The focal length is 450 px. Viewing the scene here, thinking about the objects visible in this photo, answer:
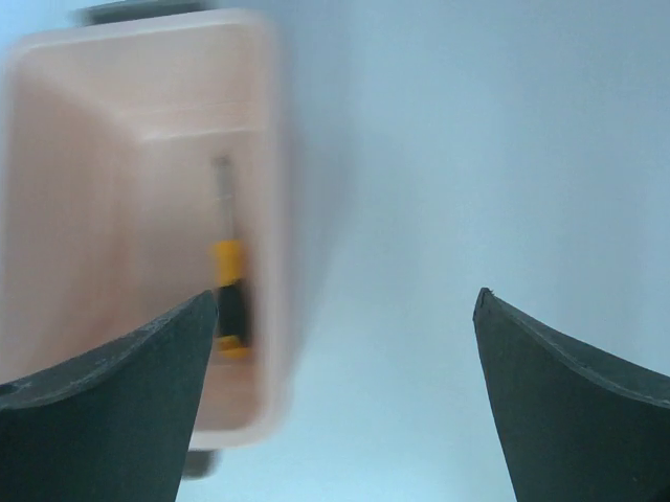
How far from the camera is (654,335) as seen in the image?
0.370 m

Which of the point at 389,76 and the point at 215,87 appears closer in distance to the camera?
the point at 215,87

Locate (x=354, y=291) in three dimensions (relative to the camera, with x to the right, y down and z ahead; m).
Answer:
(0.018, 0.036, 0.409)

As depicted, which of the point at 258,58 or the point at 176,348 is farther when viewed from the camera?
the point at 258,58

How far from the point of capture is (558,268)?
0.385 meters

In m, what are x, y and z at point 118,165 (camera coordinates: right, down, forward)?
(-0.209, -0.082, 0.442)

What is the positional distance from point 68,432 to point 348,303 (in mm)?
341

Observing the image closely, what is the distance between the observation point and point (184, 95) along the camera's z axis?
40.6cm

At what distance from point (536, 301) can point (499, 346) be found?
0.294 metres

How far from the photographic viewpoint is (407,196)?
1.340 ft

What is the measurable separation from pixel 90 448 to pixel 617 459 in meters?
0.087

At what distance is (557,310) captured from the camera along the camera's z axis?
15.08 inches

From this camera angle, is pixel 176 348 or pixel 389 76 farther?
pixel 389 76

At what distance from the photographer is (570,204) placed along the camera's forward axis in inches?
15.27

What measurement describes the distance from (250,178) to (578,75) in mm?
313

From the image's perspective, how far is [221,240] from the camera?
0.429 m

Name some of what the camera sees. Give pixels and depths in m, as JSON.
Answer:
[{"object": "bin", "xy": [111, 210], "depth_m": 0.436}, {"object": "screwdriver", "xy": [229, 282], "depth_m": 0.411}]

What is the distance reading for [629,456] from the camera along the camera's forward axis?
0.217 feet
